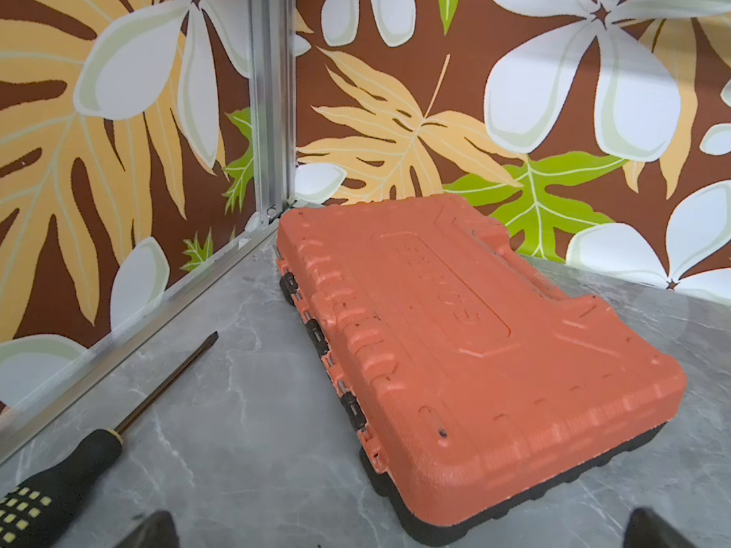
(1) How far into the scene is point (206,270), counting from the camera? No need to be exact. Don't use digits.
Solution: Forty-eight centimetres.
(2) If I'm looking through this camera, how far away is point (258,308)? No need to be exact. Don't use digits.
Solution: Thirty-seven centimetres.
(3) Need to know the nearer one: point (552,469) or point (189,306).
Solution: Point (552,469).
